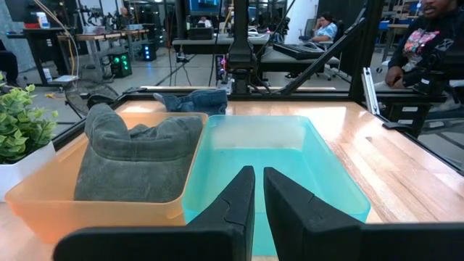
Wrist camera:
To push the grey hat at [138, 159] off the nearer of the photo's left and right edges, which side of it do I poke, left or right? Right
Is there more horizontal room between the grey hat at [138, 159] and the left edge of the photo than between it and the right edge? No
